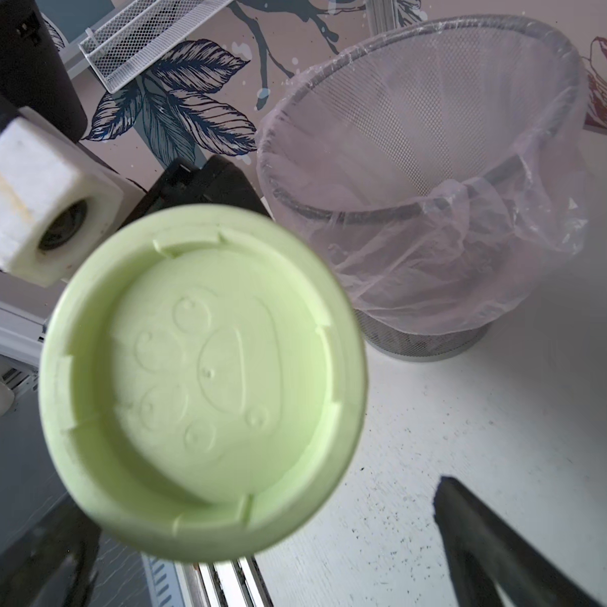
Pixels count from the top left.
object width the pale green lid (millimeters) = 77
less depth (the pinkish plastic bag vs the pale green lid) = pale green lid
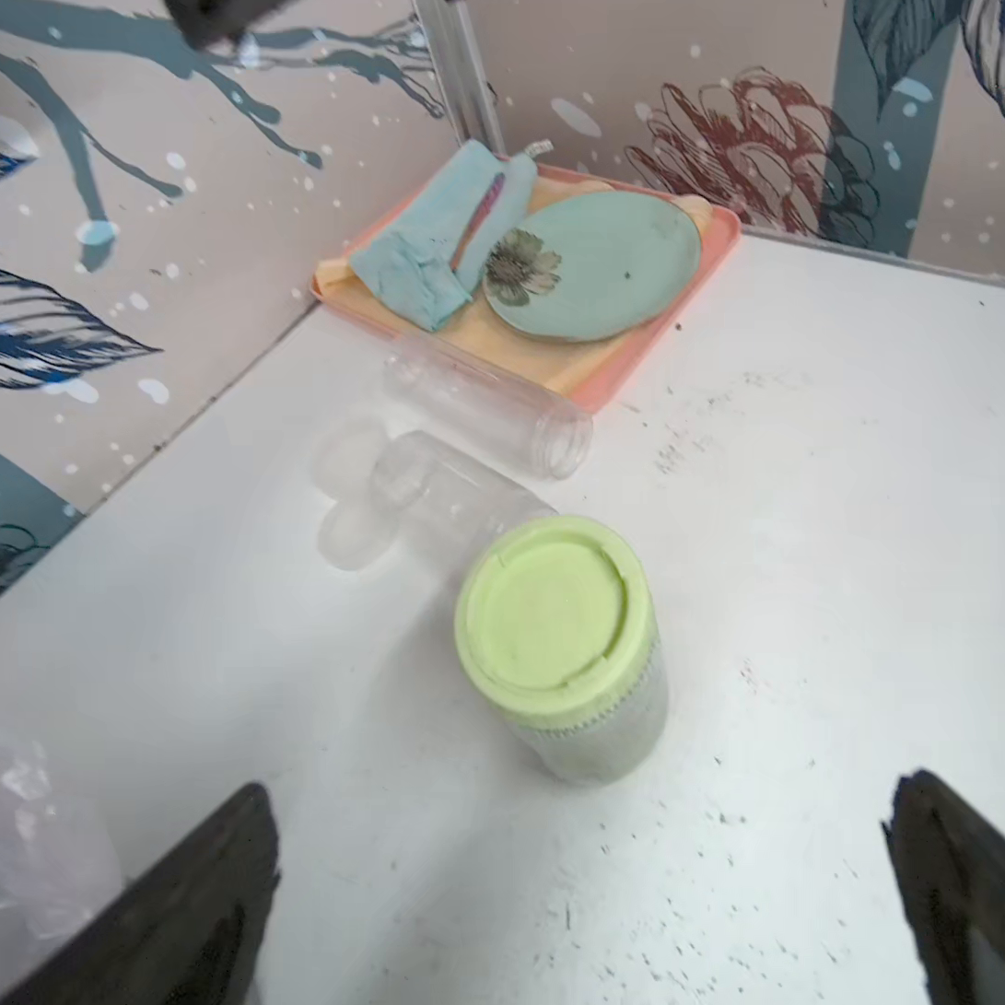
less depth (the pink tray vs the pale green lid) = pale green lid
